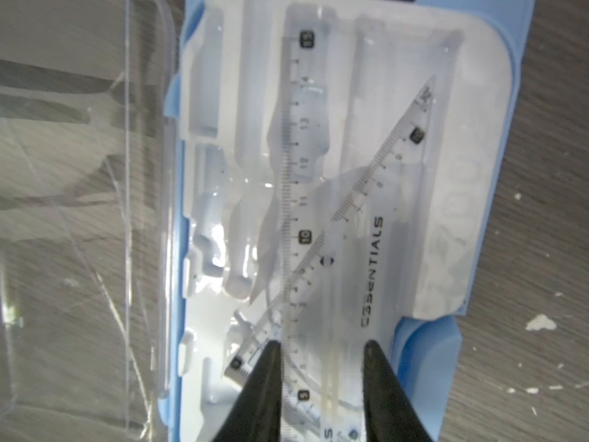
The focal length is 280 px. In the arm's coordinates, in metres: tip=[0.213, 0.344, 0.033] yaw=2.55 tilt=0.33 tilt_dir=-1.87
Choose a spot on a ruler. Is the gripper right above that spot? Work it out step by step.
Ruler: at (316, 412)
Spot straight below the gripper: (334, 354)
Gap right in the image ≈ -0.005 m
Gap up in the image ≈ -0.021 m
Image right, in the arm's axes = (cos(yaw), sin(yaw)) = (cos(2.55), sin(2.55)) = (-0.830, 0.558)
Image up, in the arm's axes = (-sin(yaw), cos(yaw)) = (-0.558, -0.830)
Move = gap right × image right + gap up × image up = -0.005 × (-0.830, 0.558) + (-0.021) × (-0.558, -0.830) = (0.016, 0.015) m
New position = tip + move = (0.213, 0.344) + (0.016, 0.015) = (0.229, 0.359) m
Length of the move = √(0.016² + 0.015²) = 0.022 m
Lined up (within 0.02 m)? 0.022 ≥ 0.02, so no
